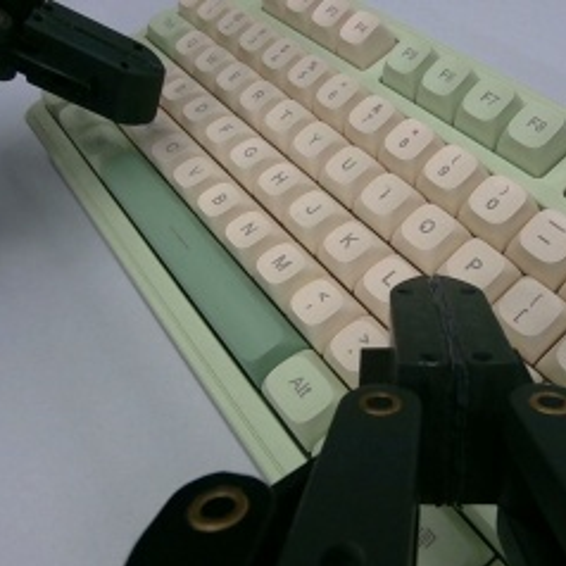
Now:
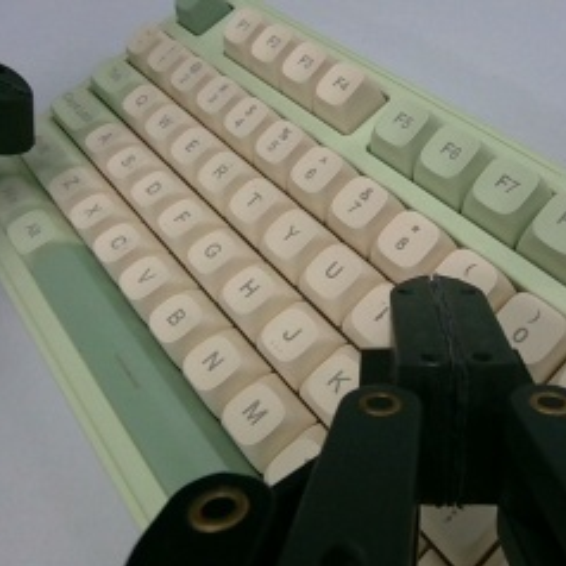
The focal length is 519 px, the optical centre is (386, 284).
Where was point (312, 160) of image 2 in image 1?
[334, 84]
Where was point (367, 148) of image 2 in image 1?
[380, 80]
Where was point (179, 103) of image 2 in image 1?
[223, 45]
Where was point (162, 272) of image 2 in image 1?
[208, 168]
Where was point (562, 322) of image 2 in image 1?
[525, 194]
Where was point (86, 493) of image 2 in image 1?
[137, 347]
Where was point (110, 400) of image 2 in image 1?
[164, 260]
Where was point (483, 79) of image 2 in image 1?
[482, 40]
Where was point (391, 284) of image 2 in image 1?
[393, 174]
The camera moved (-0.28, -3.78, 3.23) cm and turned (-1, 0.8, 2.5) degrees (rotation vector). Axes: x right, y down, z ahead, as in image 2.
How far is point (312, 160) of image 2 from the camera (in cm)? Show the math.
Match in image 1: (334, 84)
Lens distortion: small
Corrected for the turn = (334, 84) rotated by (1, -0.8, -2.5) degrees = (317, 76)
Disparity in y = 76 - 160 = -84 px
Pixels from centre = 76 - 284 = -208 px
Depth = (focal length × move down - pixels from centre × move ahead) / disparity = (519 × (-3.78) - (-208) × 3.23) / (-84) = (-1961.82 - (-671.84)) / (-84) = -1289.98 / (-84) = 15.4 cm
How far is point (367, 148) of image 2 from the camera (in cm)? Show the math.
Match in image 1: (380, 80)
Lens distortion: small
Corrected for the turn = (380, 80) rotated by (1, -0.8, -2.5) degrees = (364, 70)
Disparity in y = 70 - 148 = -78 px
Pixels from centre = 70 - 284 = -214 px
Depth = (focal length × move down - pixels from centre × move ahead) / disparity = (519 × (-3.78) - (-214) × 3.23) / (-78) = (-1961.82 - (-691.22)) / (-78) = -1270.6 / (-78) = 16.3 cm
